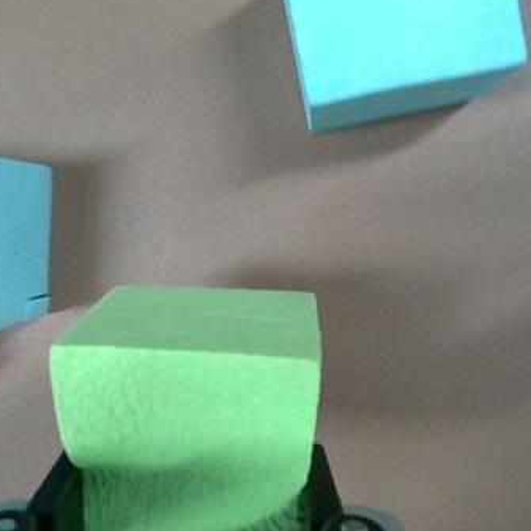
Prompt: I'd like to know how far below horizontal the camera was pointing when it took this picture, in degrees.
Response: 83

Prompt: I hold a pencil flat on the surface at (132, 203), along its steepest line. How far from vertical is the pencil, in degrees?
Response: 90

